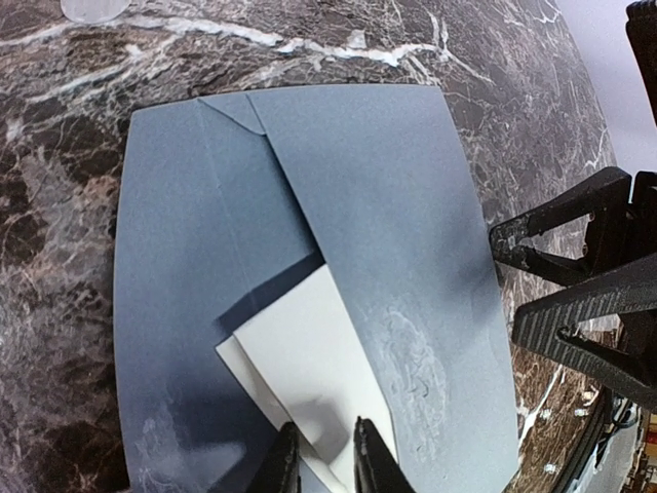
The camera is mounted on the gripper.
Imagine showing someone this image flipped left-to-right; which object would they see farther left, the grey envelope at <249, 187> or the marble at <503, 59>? the marble
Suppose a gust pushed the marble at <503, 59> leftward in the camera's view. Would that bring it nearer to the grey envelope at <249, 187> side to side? yes
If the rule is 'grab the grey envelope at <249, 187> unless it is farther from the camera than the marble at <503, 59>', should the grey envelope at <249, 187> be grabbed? yes
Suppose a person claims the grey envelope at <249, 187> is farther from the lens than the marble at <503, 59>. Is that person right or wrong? wrong
